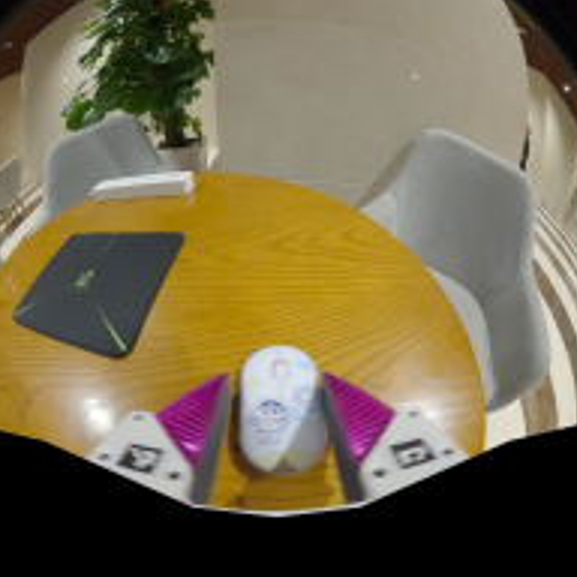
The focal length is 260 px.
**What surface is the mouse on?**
A wooden table

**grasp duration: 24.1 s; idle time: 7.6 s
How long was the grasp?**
The grasp lasted 24.1 s.

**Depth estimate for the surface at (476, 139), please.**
approx. 75.0cm

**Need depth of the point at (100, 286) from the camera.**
approx. 26.2cm

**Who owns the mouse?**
I can't tell from the photo who owns the mouse.

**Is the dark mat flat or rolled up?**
Lying flat

